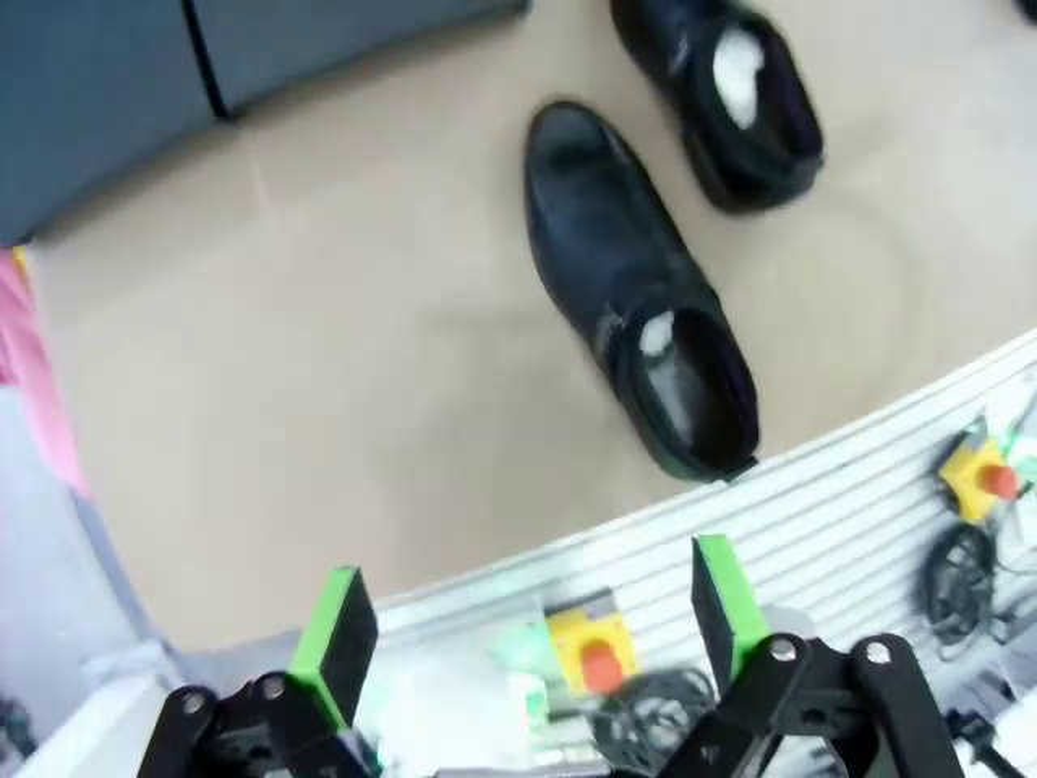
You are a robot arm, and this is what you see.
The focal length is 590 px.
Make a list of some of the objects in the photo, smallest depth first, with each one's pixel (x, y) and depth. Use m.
black leather shoe: [752, 136], 0.317 m
black leather shoe: [606, 250], 0.342 m
coiled black cable: [640, 725], 0.568 m
coiled black cable: [958, 576], 0.570 m
pink cloth: [25, 365], 0.740 m

